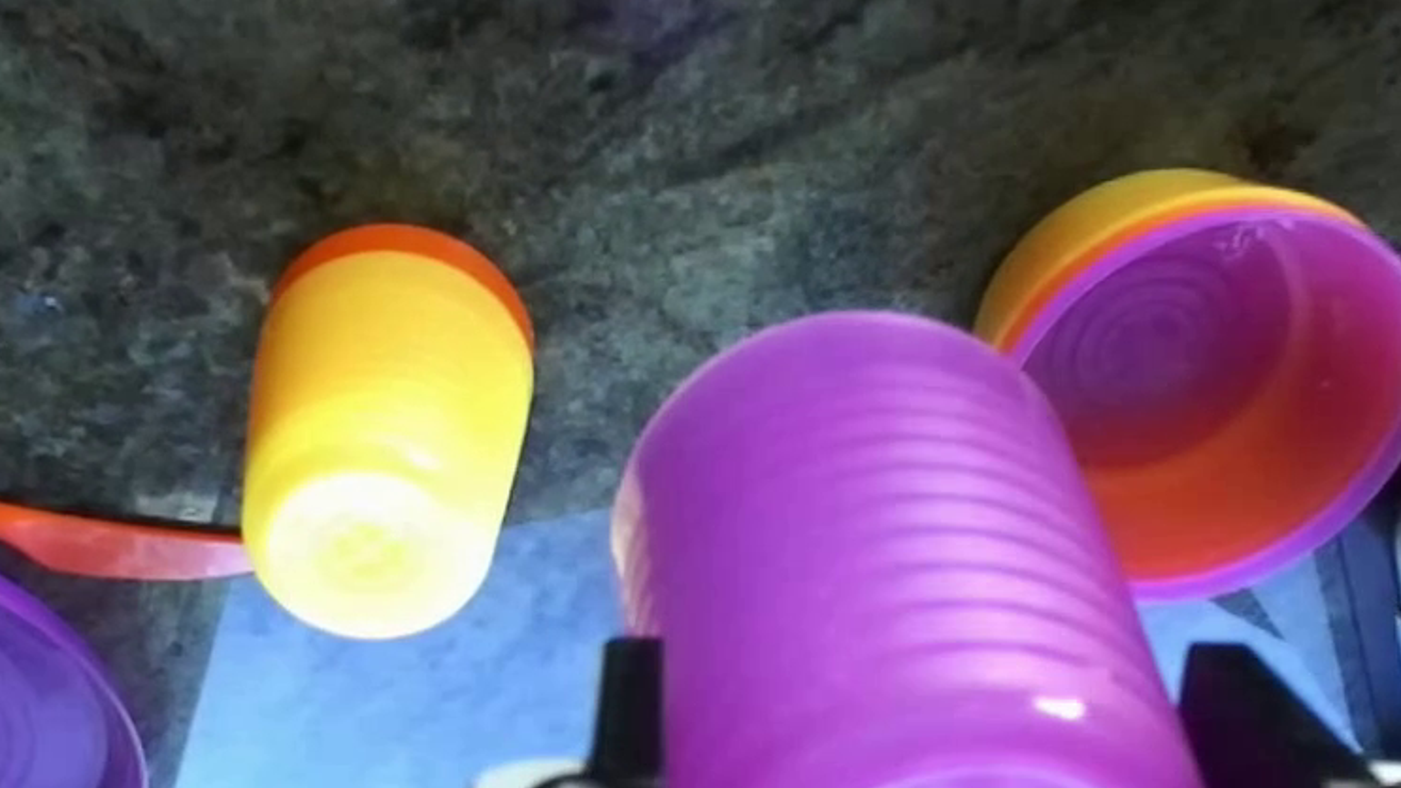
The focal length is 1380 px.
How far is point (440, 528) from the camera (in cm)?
31.9
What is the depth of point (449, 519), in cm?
31.9
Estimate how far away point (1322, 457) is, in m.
0.398
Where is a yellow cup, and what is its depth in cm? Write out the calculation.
Position in the image: (391, 362)
Edges: (251, 405), (517, 459)
Apparent size = sqrt((517 - 251)^2 + (459 - 405)^2) = 271 px
True size ≈ 6.6 cm
Distance from the camera = focal length * true size / apparent size = 1380 * 6.6 / 271 = 33.6 cm
